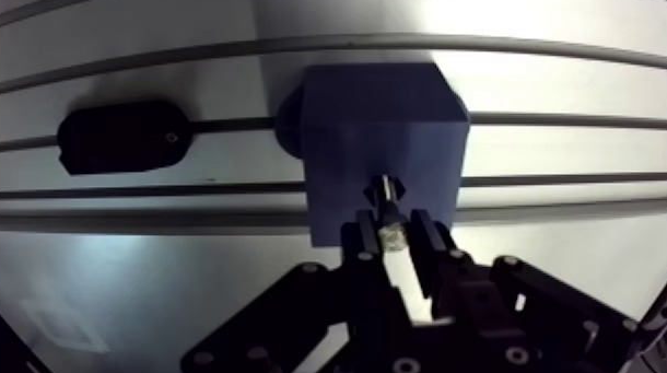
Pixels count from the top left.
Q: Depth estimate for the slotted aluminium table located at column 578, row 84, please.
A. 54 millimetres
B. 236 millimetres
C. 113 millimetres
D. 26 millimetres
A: B.
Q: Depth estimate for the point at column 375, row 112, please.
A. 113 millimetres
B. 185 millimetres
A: B.
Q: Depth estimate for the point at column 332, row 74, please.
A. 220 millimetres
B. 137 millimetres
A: A.
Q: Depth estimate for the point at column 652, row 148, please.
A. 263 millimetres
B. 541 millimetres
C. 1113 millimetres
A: A.
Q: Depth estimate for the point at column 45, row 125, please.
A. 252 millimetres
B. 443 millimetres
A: A.
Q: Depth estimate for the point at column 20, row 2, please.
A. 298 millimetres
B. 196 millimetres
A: B.
